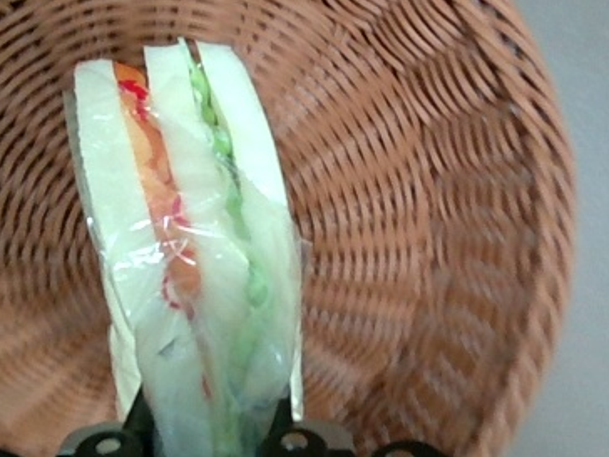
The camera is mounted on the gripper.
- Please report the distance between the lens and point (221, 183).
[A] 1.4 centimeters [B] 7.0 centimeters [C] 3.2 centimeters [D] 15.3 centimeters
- [D]
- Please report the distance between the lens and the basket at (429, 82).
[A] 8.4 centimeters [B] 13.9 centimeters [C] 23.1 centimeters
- [C]
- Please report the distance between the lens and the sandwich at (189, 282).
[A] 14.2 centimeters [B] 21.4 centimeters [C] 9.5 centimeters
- [A]
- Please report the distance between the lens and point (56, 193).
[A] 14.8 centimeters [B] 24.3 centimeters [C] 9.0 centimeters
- [B]
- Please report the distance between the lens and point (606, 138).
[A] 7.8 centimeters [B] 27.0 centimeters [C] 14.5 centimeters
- [B]
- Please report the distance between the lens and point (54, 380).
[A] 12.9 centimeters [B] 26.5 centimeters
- [B]
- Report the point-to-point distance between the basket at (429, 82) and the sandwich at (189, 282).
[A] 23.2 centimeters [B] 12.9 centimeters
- [B]
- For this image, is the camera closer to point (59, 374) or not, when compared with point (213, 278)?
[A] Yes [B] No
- [B]
